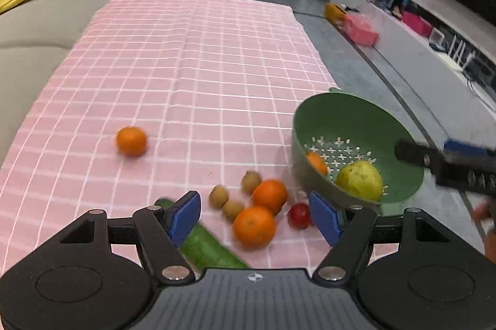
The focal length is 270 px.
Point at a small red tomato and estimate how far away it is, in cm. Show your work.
Location: (299, 215)
Endpoints: (296, 202), (301, 230)
Span in pixels = sqrt((301 - 296)**2 + (230 - 202)**2) = 28 px
Actual span ~ 3.4 cm
Depth = focal length * actual span / span in pixels = 270 * 3.4 / 28 = 32.8 cm
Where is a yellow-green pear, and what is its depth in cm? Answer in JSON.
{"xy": [359, 179], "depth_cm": 30.6}
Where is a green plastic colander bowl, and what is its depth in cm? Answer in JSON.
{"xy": [328, 115], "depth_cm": 40.5}
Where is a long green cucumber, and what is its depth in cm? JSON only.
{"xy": [210, 247], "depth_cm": 24.0}
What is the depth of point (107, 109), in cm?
39.5
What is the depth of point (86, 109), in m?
0.39
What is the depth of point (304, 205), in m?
0.31
